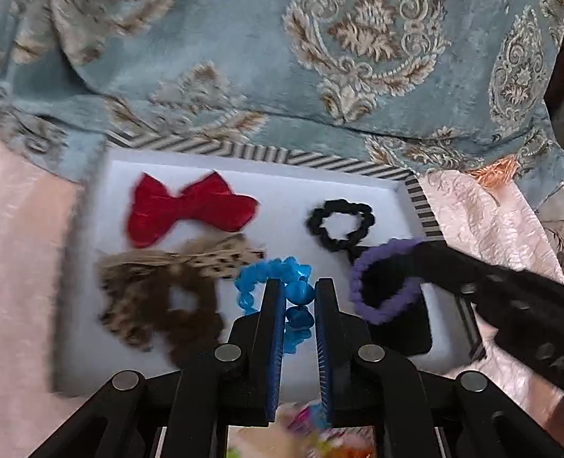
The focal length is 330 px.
- The surface at [169, 276] is how far from the camera? Answer in a sentence.
- The distance between the camera and the surface at [169, 276] comes out to 225 mm.
- How far away does the surface at [308, 42] sit from the point where this was shot? Answer in a sentence.
- The estimated depth of the surface at [308, 42] from the camera is 329 mm.
- what depth is the surface at [446, 268] at
Answer in a sentence.
- In camera coordinates, the surface at [446, 268] has a depth of 141 mm.
- What's the depth of the surface at [50, 374] in this frame? Answer in a sentence.
- Measured from the camera, the surface at [50, 374] is 147 mm away.
- Identify the one closer to the camera: the surface at [354, 401] or the surface at [452, 26]. Answer in a sentence.
- Between the surface at [354, 401] and the surface at [452, 26], the one more in the foreground is the surface at [354, 401].
- Where along the depth axis is the surface at [445, 314], counting from the camera? Answer in a sentence.
- In camera coordinates, the surface at [445, 314] has a depth of 291 mm.
- Could you tell me how far apart the surface at [169, 276] and the surface at [445, 314] really are? Answer in a sentence.
- The Euclidean distance from the surface at [169, 276] to the surface at [445, 314] measures 253 mm.
